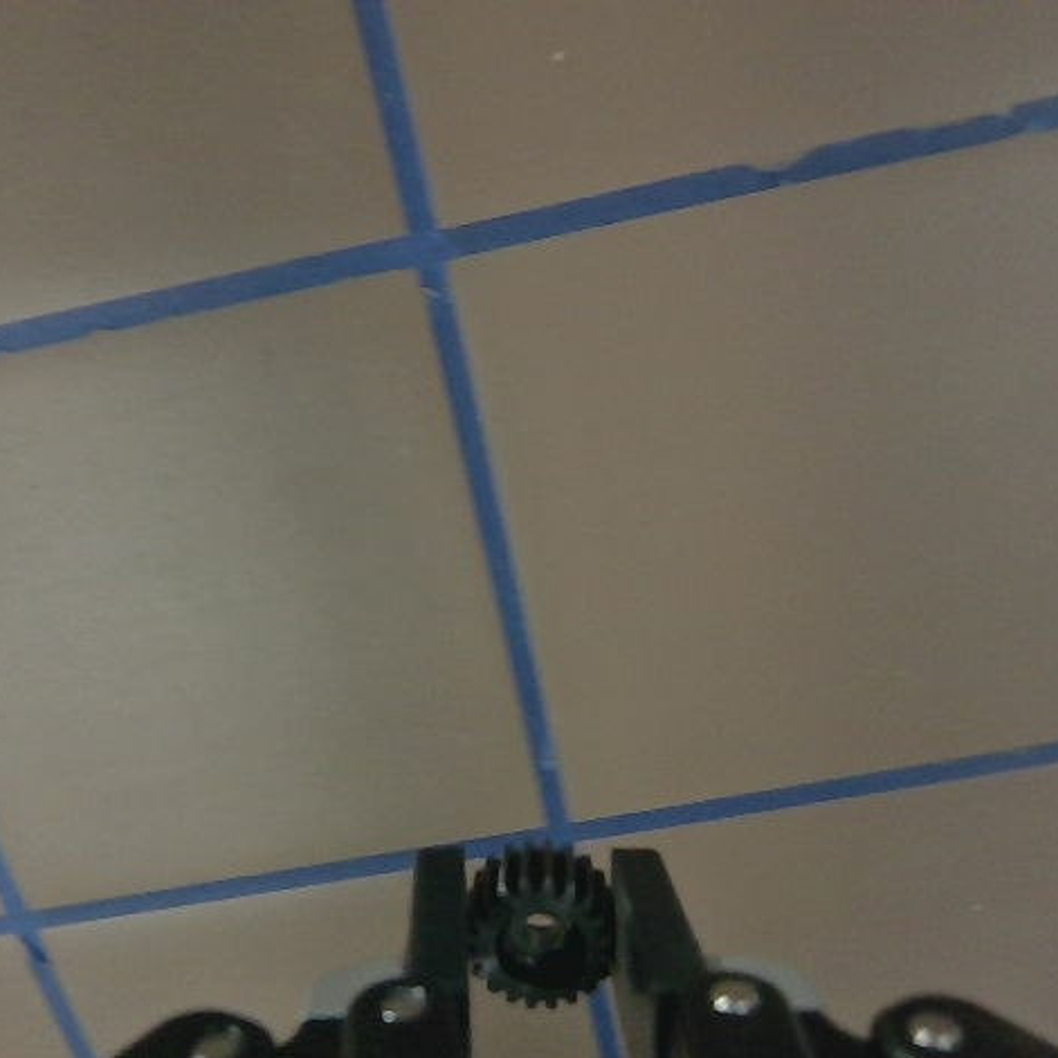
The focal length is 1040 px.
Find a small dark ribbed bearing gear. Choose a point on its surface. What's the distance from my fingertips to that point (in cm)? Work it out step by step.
Where the fingertips would meet: pixel (537, 915), depth ~ 16.0 cm
Small dark ribbed bearing gear: pixel (537, 904), depth ~ 14.9 cm
Ahead = object depth - fingertip depth = 14.9 - 16.0 = -1.1 cm
Right of the fingertips ~ -0.1 cm
Down from the fingertips ~ -0.6 cm
Straight-line distance = sqrt(ahead**2 + right**2 + down**2) = sqrt((-1.1)**2 + (-0.1)**2 + (-0.6)**2) = 1.3 cm
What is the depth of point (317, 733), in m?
0.41
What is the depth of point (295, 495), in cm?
37.8
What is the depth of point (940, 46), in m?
0.32
